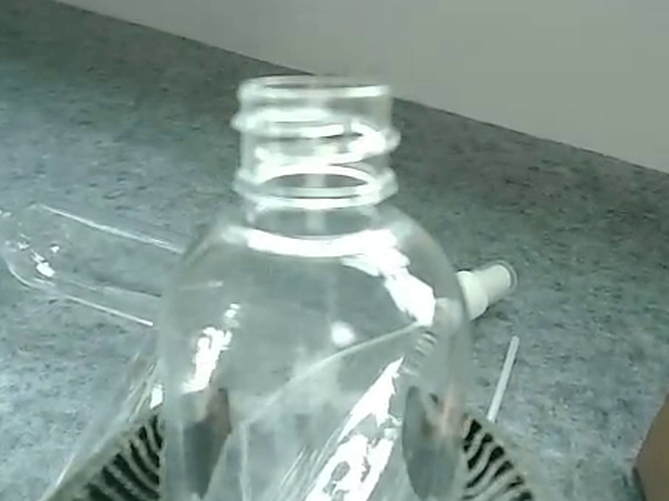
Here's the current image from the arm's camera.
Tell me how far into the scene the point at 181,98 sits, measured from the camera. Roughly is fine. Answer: 47 cm.
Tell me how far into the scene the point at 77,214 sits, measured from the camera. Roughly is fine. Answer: 35 cm.
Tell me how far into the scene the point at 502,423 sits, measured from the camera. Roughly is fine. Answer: 26 cm.
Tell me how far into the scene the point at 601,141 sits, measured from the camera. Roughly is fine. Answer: 44 cm.
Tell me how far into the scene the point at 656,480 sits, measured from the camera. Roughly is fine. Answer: 23 cm.
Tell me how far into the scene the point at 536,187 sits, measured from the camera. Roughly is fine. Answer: 41 cm.
